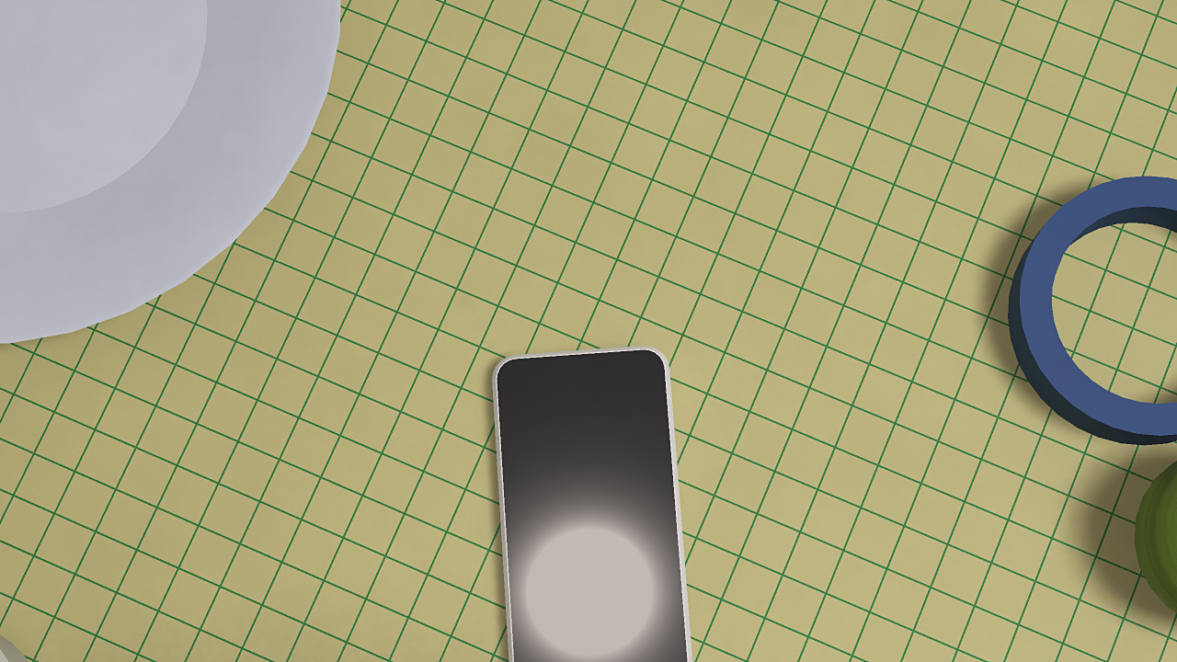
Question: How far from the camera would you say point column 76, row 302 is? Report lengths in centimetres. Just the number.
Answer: 76.9

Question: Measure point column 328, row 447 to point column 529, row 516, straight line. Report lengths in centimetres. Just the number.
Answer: 8.3

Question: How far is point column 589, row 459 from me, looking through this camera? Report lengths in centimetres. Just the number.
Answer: 76.5

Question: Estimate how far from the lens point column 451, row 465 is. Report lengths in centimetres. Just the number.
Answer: 77.3

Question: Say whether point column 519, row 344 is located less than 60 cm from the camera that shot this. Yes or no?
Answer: no

